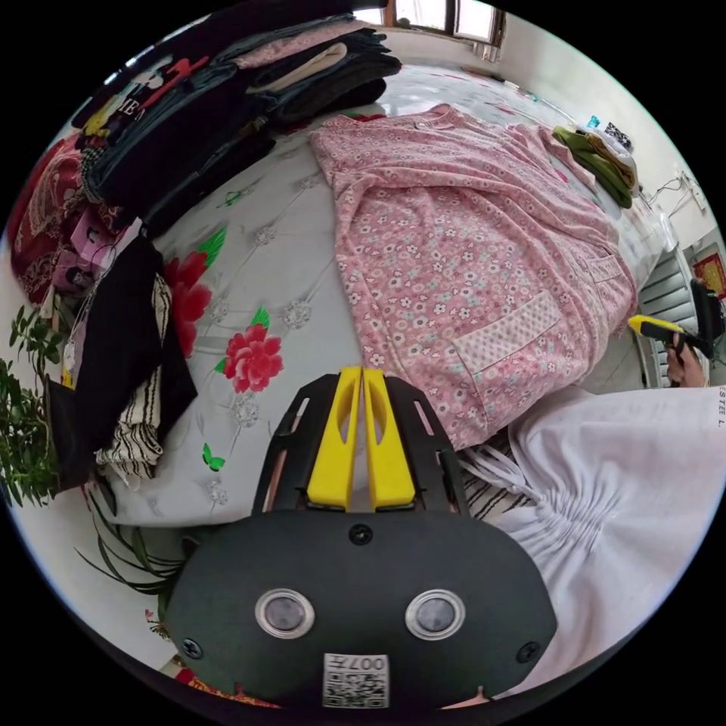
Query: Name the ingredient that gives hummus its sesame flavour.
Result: Tahini.
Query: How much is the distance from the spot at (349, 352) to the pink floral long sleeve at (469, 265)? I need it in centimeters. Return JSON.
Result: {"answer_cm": 18.3}
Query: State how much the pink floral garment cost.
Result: Can't tell from the photo.
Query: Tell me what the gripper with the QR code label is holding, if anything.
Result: Nothing, its jaws are empty.
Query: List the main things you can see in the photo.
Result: Clothes, a floral tablecloth, plants, grippers, a window.
